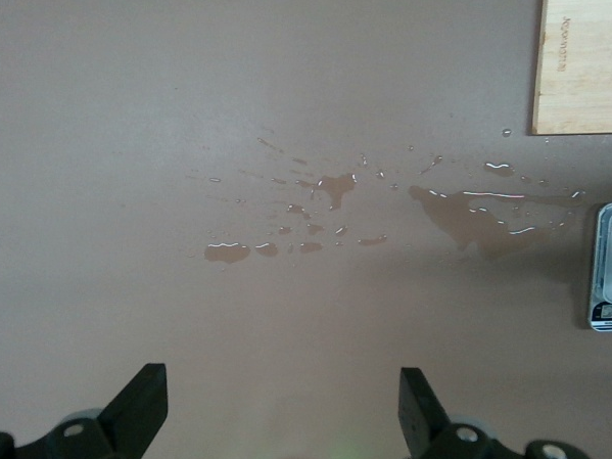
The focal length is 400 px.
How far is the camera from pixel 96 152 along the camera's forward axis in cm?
61.4

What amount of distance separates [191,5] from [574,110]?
0.569m

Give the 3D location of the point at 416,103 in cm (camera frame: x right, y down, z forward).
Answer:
(16.2, -18.4, 58.1)

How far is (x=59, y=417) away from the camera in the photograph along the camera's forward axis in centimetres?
70.4

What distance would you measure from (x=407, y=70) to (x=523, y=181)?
24.2 cm

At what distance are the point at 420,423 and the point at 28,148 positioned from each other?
707 mm

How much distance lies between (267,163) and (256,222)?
93 millimetres

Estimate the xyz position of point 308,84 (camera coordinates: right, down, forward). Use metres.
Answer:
(0.003, -0.212, 0.583)

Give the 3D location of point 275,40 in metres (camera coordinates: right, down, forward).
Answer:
(-0.044, -0.271, 0.574)

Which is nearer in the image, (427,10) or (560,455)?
(560,455)

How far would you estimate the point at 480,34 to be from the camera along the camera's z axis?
1.838 ft

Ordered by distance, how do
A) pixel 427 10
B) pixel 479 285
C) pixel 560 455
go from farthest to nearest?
pixel 479 285, pixel 427 10, pixel 560 455

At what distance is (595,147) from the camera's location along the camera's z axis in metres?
0.581

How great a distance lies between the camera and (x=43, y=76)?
1.955 feet

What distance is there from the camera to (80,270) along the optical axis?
2.139ft

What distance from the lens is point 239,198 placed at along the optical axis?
619 millimetres

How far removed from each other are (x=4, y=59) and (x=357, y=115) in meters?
0.529

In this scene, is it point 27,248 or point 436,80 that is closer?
point 436,80

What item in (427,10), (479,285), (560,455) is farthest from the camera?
(479,285)

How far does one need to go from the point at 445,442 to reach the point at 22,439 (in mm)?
890

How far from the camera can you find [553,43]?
552mm

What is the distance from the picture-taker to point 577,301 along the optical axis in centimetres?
62.5
